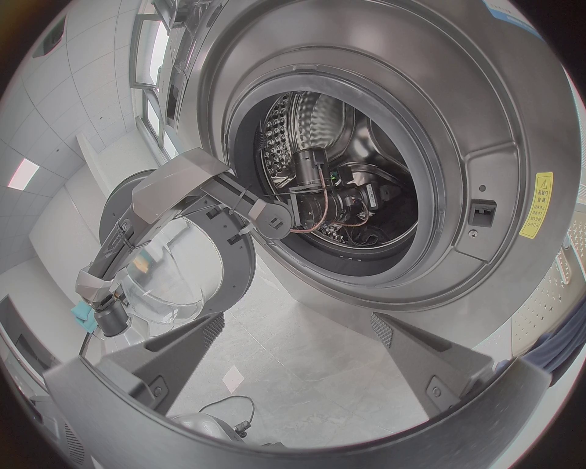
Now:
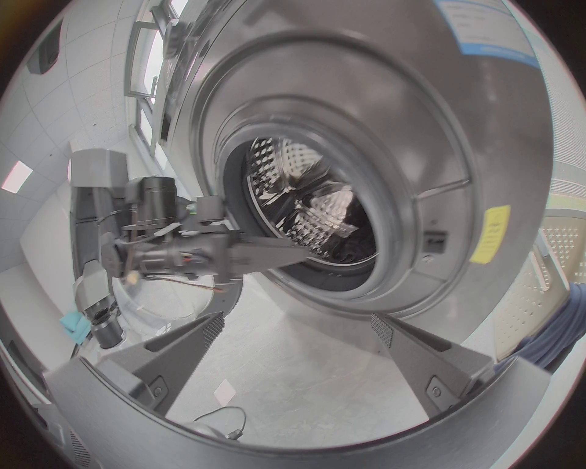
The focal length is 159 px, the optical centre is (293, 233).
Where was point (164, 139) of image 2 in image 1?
[170, 117]
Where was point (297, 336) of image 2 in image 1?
[309, 325]
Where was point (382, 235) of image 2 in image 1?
[423, 205]
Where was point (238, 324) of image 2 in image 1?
[248, 311]
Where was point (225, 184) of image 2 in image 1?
[236, 159]
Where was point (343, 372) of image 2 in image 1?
[356, 363]
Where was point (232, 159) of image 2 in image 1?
[244, 128]
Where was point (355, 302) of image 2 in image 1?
[381, 289]
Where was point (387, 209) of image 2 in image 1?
[431, 172]
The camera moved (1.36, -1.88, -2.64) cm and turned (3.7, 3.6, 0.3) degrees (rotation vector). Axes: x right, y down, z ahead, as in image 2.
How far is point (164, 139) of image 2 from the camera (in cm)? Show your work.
Match in image 1: (170, 117)
Lens distortion: too large to triangulate
Estimated depth: about 27.5 cm
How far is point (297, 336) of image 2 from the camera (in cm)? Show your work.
Match in image 1: (309, 325)
Lens distortion: too large to triangulate
Estimated depth: about 54.5 cm
